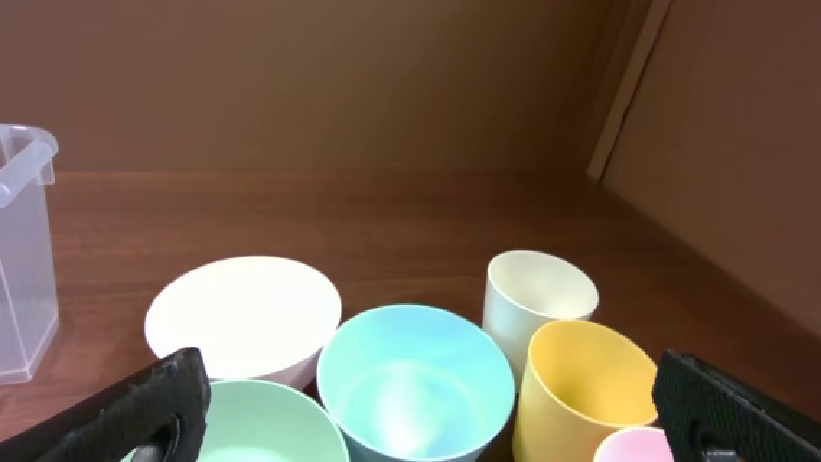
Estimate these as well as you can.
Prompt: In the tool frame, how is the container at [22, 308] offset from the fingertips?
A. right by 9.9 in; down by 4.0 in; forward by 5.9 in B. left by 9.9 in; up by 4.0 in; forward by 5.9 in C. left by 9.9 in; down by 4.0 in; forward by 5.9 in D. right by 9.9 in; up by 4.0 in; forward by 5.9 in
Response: C

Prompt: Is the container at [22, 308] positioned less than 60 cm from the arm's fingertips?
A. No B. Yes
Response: B

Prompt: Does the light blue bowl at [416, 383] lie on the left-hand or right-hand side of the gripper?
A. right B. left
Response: B

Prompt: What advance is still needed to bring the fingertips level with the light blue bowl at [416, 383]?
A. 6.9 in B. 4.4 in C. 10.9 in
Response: A

